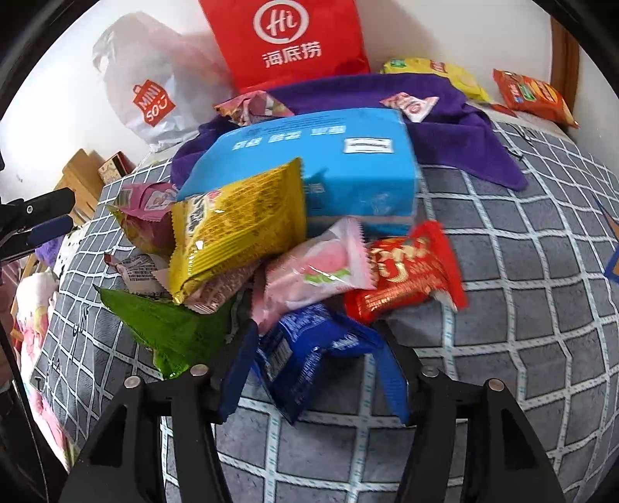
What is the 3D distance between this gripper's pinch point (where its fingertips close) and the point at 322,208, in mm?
68

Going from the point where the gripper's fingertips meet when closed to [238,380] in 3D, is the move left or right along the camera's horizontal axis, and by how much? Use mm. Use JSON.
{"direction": "left", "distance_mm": 30}

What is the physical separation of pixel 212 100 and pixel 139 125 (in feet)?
0.583

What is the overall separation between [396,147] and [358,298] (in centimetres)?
8.2

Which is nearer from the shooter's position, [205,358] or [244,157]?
[205,358]

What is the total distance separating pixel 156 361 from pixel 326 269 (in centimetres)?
10.7

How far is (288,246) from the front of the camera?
0.428 feet

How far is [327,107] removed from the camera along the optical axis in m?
0.283

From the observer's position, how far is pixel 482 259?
12.4cm

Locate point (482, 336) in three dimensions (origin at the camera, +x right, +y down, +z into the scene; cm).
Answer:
(9.1, 4.0, 10.2)

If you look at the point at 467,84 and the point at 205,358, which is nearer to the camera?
the point at 205,358

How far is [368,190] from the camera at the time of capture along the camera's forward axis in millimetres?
116

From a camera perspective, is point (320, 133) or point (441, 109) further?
point (441, 109)

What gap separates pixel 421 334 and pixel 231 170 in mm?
147

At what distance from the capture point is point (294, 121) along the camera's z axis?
0.149m

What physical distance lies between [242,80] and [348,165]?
362mm

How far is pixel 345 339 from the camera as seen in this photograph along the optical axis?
9.8cm

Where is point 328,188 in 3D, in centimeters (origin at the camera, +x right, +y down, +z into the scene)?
(0.7, -3.9, 11.9)

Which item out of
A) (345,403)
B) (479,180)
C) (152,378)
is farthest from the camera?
(479,180)

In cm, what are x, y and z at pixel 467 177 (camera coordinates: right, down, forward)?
(13.1, -7.3, 16.4)

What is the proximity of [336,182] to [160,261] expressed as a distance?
12.6 centimetres

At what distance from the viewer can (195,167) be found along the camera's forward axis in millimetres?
154

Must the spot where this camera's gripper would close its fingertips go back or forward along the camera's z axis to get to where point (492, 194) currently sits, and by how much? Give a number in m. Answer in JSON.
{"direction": "forward", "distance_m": 0.019}

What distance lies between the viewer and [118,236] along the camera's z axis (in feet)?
0.788

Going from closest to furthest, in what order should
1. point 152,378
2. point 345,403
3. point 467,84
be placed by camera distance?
point 345,403
point 152,378
point 467,84

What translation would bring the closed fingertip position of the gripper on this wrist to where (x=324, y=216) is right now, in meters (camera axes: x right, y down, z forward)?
(0.005, -0.064, 0.009)

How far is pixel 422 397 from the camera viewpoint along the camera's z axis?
0.064 m
